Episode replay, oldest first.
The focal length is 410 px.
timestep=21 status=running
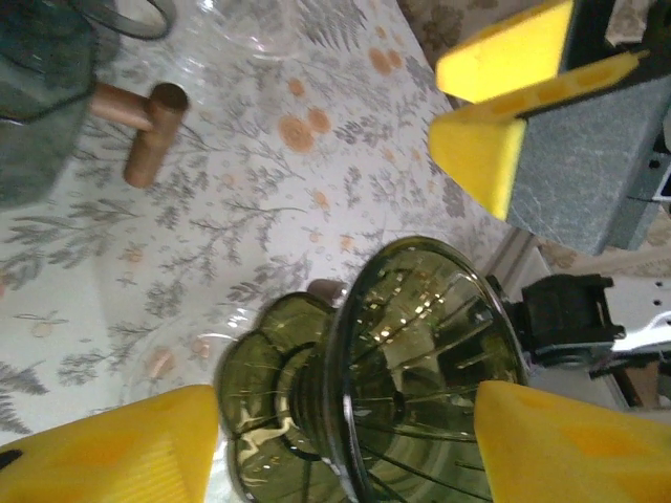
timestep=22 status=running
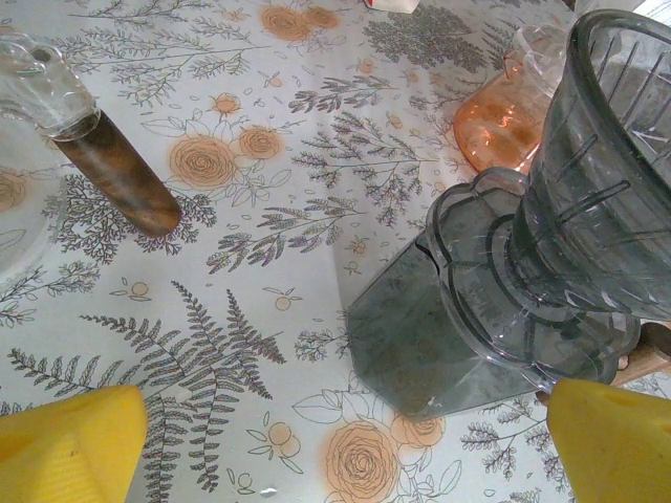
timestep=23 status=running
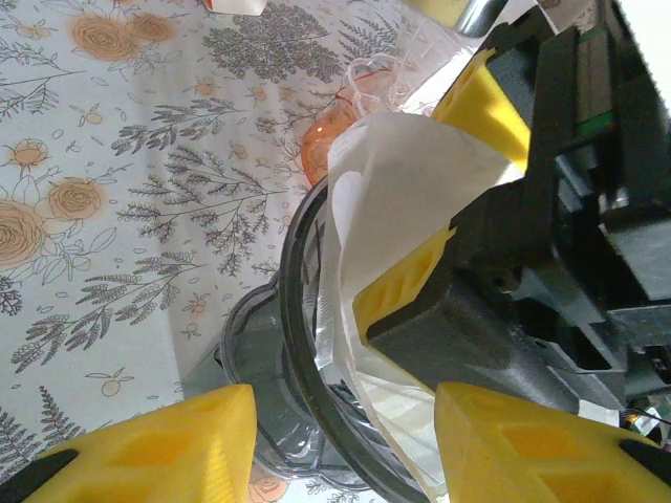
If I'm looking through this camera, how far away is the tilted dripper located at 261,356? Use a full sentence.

The range from the camera to the tilted dripper located at 261,356 is 16.0 centimetres.

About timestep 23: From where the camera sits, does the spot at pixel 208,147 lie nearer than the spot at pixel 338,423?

no

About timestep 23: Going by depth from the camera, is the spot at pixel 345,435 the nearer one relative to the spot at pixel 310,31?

yes

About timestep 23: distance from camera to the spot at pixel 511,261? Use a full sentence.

The picture puts the spot at pixel 511,261 at a depth of 7.1 centimetres.

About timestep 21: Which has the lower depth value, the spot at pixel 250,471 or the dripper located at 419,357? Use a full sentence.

From the camera's viewpoint, the closer of the spot at pixel 250,471 and the dripper located at 419,357 is the spot at pixel 250,471.

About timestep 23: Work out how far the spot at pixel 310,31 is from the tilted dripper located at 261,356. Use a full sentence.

A straight line from the spot at pixel 310,31 to the tilted dripper located at 261,356 would be 38.5 centimetres long.

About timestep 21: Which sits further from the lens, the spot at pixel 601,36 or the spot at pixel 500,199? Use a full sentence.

Comparing how far the spot at pixel 500,199 and the spot at pixel 601,36 are from the camera, the farther is the spot at pixel 601,36.

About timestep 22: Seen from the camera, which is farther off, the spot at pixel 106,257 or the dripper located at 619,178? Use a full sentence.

Between the dripper located at 619,178 and the spot at pixel 106,257, the one that lies farther from the camera is the spot at pixel 106,257.

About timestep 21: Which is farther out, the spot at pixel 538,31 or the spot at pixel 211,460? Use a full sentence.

Ranking the spot at pixel 538,31 and the spot at pixel 211,460 by depth, the farther comes out as the spot at pixel 538,31.

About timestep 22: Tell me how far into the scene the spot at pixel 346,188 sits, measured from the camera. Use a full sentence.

The spot at pixel 346,188 is at a depth of 28.3 centimetres.

